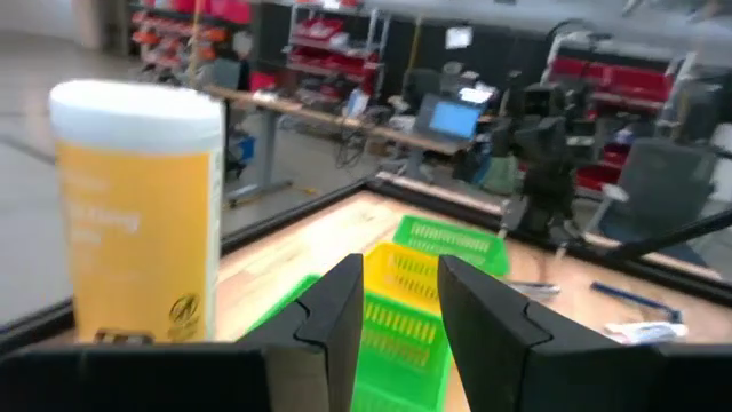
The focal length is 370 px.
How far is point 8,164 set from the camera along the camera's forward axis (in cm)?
261.8

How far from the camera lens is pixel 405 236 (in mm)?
564

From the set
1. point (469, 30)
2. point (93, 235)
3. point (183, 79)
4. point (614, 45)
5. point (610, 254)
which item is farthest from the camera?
point (469, 30)

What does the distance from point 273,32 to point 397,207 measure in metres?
3.248

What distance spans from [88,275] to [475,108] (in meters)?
2.307

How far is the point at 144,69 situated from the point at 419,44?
276.8 centimetres

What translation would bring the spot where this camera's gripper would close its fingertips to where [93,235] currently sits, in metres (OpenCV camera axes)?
(-0.194, -0.002, 0.135)

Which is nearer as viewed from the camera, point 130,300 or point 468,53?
point 130,300

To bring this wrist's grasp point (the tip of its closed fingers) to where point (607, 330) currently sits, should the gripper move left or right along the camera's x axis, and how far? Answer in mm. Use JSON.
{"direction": "right", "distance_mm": 294}

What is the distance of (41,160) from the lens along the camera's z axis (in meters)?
2.769

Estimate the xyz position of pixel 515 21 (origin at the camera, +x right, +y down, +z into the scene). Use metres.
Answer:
(1.418, -1.825, 3.569)

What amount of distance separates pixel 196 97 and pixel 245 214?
2427mm

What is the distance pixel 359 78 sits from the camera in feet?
13.290

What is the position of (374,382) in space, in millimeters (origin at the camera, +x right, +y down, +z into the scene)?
(5, 154, 328)

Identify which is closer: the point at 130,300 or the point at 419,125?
the point at 130,300

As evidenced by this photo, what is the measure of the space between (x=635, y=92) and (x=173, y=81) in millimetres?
3828

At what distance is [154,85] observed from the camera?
9.235ft

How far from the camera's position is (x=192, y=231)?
0.275m

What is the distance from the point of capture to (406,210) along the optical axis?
766 mm

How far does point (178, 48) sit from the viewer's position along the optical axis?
2838mm

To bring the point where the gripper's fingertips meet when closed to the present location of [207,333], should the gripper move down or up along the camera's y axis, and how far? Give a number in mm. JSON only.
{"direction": "down", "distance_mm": 91}

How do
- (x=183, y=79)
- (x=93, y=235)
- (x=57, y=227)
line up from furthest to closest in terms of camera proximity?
(x=183, y=79) > (x=57, y=227) > (x=93, y=235)

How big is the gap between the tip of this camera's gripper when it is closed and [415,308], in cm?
25.2

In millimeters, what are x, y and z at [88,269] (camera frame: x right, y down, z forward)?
(-197, 42, 257)

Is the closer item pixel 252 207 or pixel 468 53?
pixel 252 207

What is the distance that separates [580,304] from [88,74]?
5638 mm

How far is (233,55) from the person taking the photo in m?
2.640
